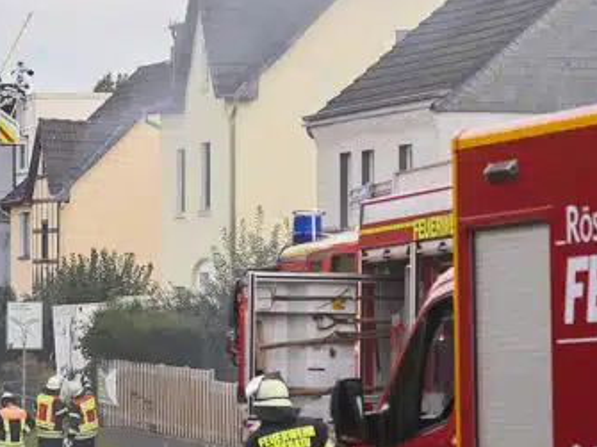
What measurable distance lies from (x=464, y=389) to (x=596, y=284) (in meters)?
1.25

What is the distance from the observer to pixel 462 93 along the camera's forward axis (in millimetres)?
42403

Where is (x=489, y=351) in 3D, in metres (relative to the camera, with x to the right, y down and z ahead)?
(0.84, 0.56, 10.70)

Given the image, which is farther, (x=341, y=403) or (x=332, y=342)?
(x=332, y=342)

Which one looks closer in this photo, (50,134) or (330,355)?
(330,355)

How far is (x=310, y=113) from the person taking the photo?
5226 cm

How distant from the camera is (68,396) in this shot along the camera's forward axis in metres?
49.5

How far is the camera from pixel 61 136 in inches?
2808

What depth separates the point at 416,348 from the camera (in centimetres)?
1188

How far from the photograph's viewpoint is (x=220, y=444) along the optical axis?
39.8 meters

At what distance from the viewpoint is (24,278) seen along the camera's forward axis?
72204 millimetres

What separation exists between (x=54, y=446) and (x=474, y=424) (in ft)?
86.8

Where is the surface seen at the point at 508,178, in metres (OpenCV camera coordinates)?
(0.91, -0.19, 10.50)

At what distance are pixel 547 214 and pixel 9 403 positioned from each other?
83.7ft

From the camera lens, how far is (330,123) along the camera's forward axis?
47.1 m

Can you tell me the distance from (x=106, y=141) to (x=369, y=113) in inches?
964

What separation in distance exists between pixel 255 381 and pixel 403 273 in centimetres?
125

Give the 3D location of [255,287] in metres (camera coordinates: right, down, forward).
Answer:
(-0.31, 0.47, 17.62)

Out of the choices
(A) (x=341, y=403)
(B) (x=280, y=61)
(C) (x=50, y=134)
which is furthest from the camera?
(C) (x=50, y=134)

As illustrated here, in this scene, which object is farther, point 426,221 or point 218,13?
point 218,13

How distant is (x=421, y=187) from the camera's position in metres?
15.6

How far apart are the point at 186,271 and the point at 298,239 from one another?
35400 mm

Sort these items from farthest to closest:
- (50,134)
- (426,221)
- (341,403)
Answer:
(50,134) > (426,221) > (341,403)
